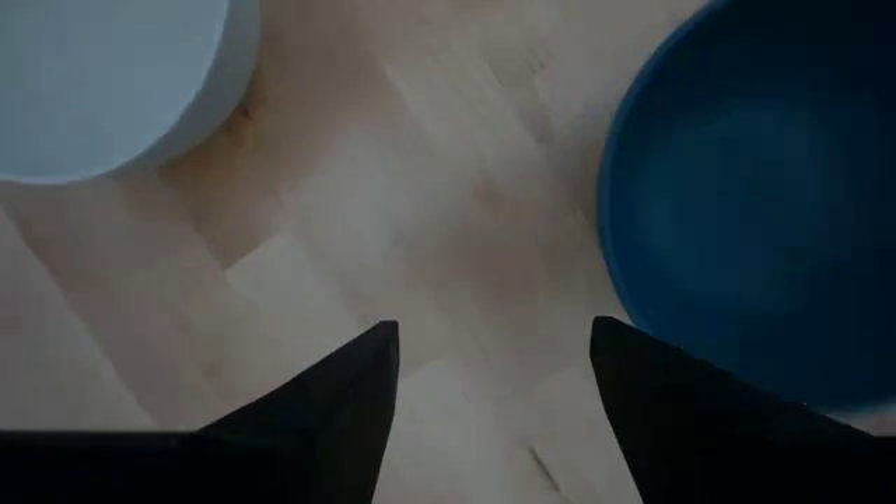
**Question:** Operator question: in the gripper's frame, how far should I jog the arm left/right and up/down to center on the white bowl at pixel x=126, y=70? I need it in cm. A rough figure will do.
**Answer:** 18 to the left; 6 up

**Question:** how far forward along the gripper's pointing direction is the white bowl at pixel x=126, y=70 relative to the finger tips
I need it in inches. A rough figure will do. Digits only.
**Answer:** 6

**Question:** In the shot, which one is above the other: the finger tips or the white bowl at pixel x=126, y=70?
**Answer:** the white bowl at pixel x=126, y=70

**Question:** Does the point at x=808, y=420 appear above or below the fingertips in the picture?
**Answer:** below

